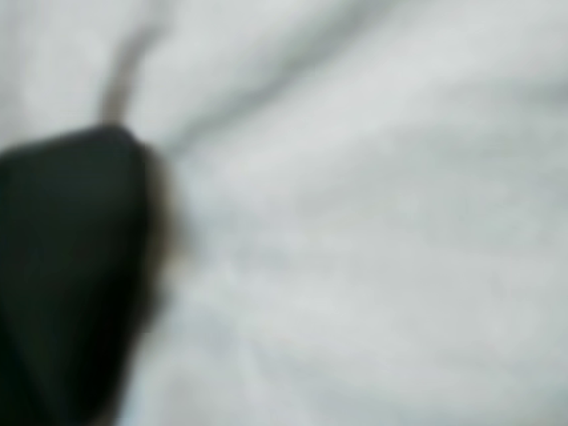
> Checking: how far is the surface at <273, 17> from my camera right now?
roughly 0.097 m
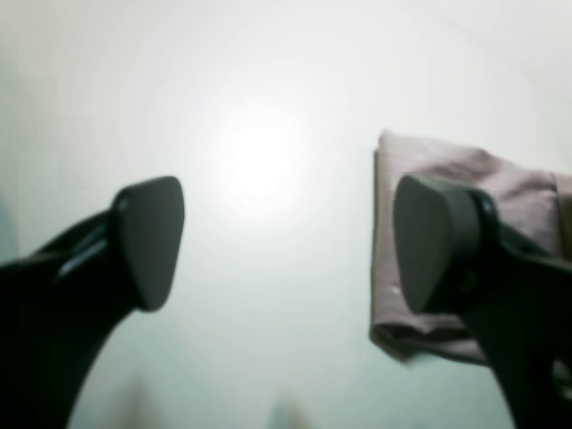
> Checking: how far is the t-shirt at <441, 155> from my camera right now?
roughly 0.276 m
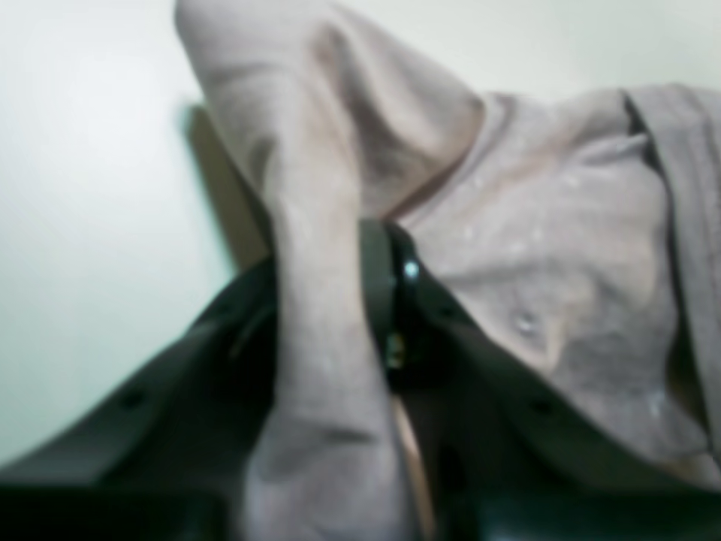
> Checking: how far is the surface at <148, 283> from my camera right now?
roughly 0.097 m
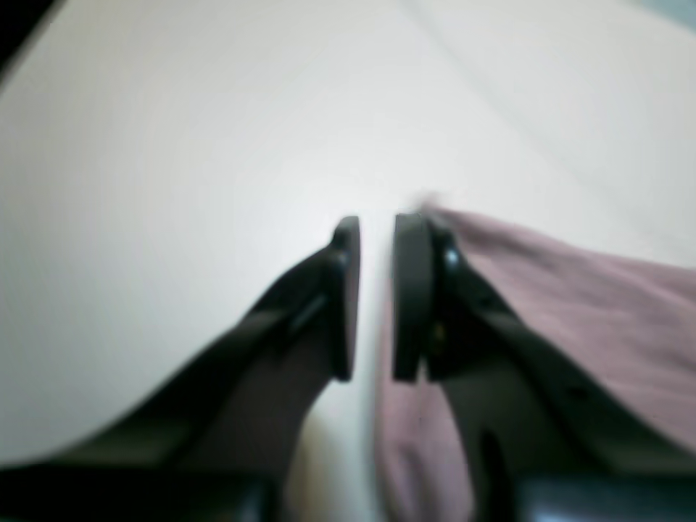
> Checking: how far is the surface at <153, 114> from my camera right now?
roughly 0.261 m
